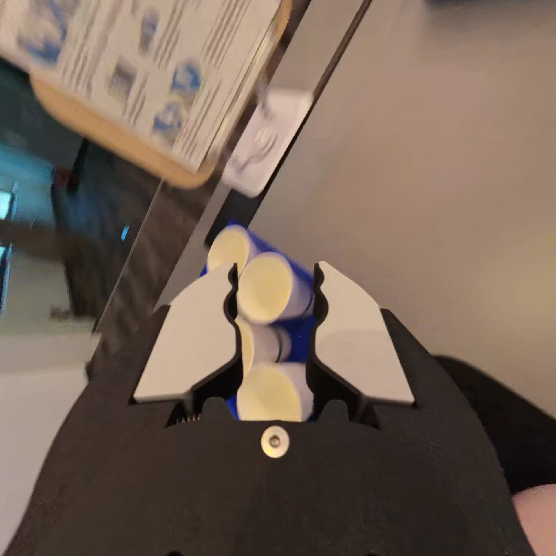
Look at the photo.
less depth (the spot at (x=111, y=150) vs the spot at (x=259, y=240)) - The spot at (x=259, y=240)
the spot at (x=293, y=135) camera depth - 470 millimeters
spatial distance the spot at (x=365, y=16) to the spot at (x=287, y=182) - 325 millimeters
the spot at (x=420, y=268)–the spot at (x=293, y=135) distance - 358 millimeters
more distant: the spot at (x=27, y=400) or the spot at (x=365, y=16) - The spot at (x=27, y=400)
